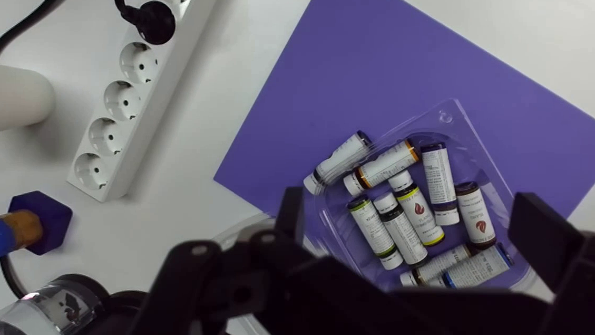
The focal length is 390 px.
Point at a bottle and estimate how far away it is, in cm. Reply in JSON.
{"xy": [409, 195], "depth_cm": 37.4}
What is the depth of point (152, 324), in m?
0.082
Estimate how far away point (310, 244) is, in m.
0.421
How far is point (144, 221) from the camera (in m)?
0.447
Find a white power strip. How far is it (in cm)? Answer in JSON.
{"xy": [148, 66], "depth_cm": 38.8}
